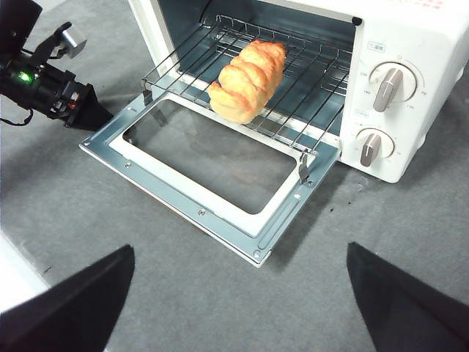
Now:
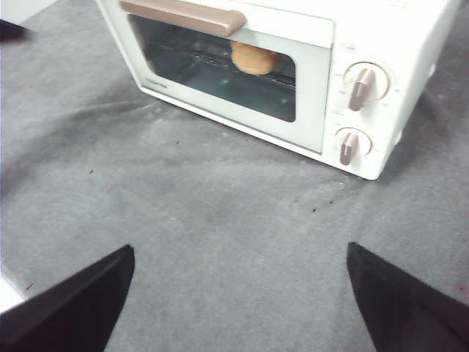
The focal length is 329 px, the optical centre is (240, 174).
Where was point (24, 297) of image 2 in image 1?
[42, 280]
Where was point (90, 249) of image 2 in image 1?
[108, 237]
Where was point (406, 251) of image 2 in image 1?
[424, 257]
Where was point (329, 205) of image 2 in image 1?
[347, 206]
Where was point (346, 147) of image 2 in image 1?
[368, 148]
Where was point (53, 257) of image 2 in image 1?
[71, 243]
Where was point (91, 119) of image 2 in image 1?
[113, 109]
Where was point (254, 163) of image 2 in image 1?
[272, 160]
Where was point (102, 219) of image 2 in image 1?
[121, 208]
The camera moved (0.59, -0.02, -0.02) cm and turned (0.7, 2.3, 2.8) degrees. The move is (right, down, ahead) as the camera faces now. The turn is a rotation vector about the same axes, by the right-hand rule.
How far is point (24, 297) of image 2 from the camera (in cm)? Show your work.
Match in image 1: (42, 280)
Lens distortion: small
With the camera's turn undone = (42, 280) rotated by (-0.7, -2.3, -2.8) degrees = (28, 297)
Disparity in x = 28 − 24 = 4 px, too small to triangulate
Depth by eye ≈ 36.3 cm
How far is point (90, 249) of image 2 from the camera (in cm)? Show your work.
Match in image 1: (108, 237)
Lens distortion: small
With the camera's turn undone = (108, 237) rotated by (-0.7, -2.3, -2.8) degrees = (95, 249)
Disparity in x = 95 − 90 = 5 px, too small to triangulate
Depth by eye ≈ 38.8 cm
